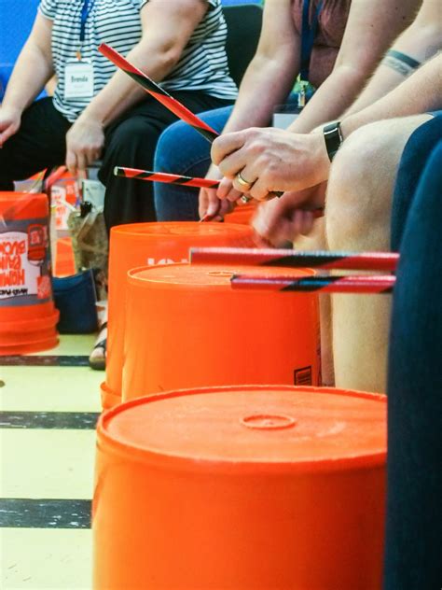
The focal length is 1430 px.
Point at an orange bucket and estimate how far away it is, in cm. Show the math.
Pixel: (241, 489)
Edges: (95, 500), (383, 481)
Span in pixels = sqrt((383 - 95)**2 + (500 - 481)**2) = 289 px
Real span ~ 27.7 cm
Distance = focal length * real span / span in pixels = 1430 * 27.7 / 289 = 137.1 cm
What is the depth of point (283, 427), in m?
1.480
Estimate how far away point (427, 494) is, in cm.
120.6
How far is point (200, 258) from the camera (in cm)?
123.3
